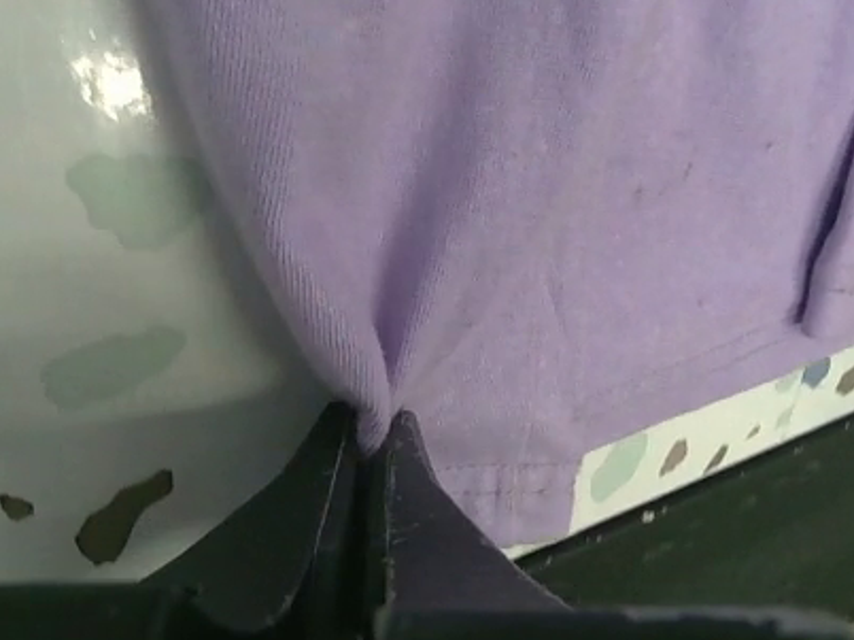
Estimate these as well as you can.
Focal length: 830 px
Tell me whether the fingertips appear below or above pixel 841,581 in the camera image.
In the camera image, the fingertips are above pixel 841,581.

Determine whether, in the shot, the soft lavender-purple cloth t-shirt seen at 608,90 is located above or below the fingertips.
The soft lavender-purple cloth t-shirt seen at 608,90 appears above the fingertips in the shot.

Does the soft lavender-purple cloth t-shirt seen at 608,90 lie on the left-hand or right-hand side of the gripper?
The soft lavender-purple cloth t-shirt seen at 608,90? right.

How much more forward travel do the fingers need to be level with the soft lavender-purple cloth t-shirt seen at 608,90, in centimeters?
4.6 cm in the pointing direction.

